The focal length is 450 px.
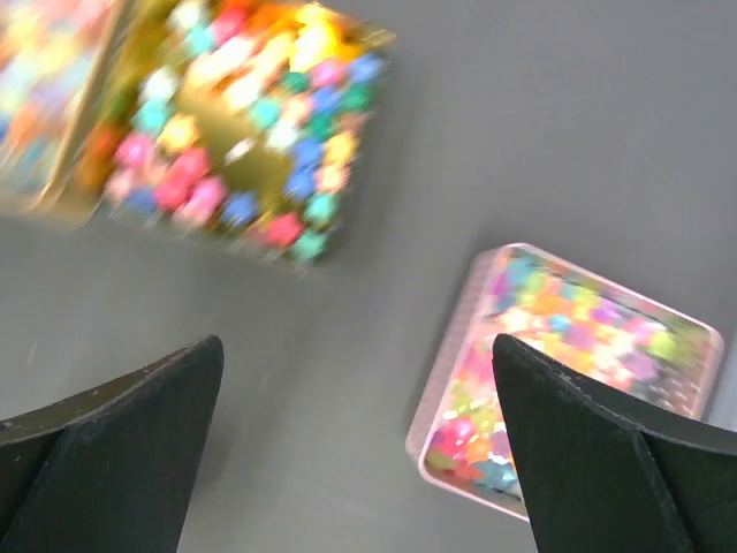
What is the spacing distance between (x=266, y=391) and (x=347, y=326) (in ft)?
0.252

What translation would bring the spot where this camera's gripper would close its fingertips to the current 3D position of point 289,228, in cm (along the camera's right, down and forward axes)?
(-5.3, -5.7, 17.5)

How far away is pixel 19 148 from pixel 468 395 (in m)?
0.371

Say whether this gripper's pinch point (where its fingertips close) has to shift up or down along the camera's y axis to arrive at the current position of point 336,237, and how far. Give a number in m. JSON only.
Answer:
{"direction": "up", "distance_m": 0.053}

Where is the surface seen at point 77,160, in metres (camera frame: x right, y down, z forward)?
(-0.189, -0.078, 0.290)

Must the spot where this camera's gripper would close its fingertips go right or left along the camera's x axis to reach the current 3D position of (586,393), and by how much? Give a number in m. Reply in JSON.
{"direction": "right", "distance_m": 0.049}

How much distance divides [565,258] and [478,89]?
153 millimetres

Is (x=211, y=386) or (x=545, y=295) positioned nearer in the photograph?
(x=211, y=386)

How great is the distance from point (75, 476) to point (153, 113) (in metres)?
0.308

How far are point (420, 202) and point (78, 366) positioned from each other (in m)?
0.283

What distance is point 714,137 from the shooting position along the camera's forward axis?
0.373m

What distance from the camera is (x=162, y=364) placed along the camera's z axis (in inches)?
4.33

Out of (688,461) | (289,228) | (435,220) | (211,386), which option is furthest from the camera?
(435,220)

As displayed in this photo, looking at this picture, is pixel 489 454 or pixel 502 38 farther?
pixel 502 38

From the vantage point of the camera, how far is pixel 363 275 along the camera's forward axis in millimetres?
346

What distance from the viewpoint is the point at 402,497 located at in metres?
0.339

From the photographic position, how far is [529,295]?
34.4 cm

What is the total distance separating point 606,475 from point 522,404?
0.042 m

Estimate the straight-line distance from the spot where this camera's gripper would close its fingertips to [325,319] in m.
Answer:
0.195

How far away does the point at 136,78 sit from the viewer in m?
0.312

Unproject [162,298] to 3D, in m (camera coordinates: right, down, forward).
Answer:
(-0.153, 0.014, 0.334)

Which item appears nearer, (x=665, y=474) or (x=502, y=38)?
(x=665, y=474)

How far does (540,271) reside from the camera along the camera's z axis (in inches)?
13.61

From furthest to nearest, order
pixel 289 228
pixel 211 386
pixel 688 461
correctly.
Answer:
pixel 289 228 → pixel 211 386 → pixel 688 461

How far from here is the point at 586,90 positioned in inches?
14.45

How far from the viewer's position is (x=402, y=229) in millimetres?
350

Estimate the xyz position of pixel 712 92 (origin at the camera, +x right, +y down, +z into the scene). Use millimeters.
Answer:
(289, -158, 375)
